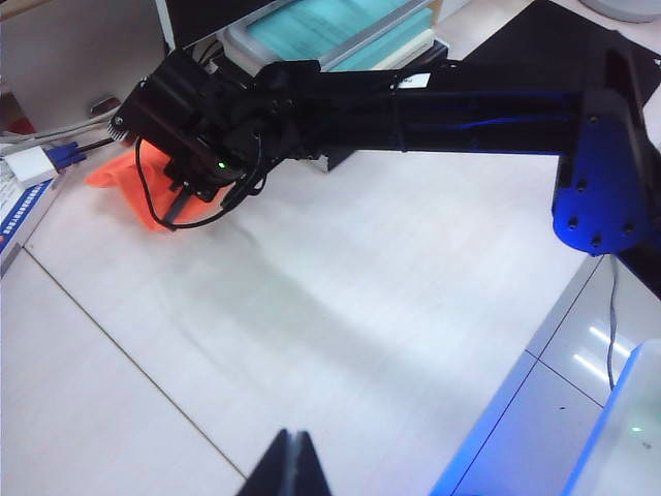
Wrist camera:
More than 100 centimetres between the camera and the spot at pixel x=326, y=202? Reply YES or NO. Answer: NO
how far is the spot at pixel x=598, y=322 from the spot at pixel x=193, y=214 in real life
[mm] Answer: ~1302 millimetres
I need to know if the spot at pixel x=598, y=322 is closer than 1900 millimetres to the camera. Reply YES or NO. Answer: YES
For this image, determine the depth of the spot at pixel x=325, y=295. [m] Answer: ~0.529 metres
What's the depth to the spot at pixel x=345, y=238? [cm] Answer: ~57.3 centimetres
